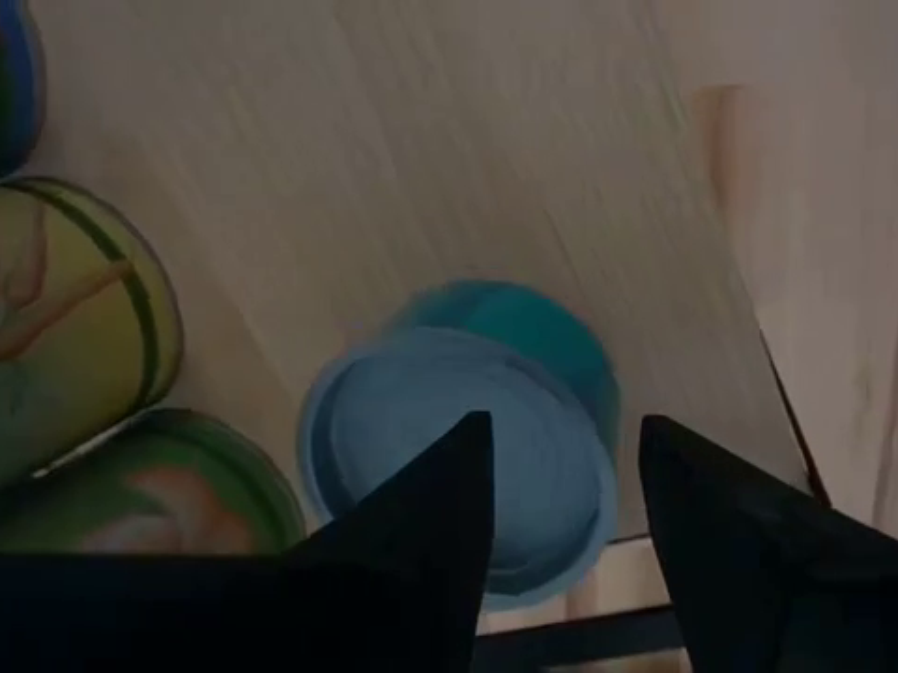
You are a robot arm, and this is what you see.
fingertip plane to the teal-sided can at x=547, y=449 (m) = 0.012
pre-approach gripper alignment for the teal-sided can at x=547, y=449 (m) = left 0.006, down 0.007
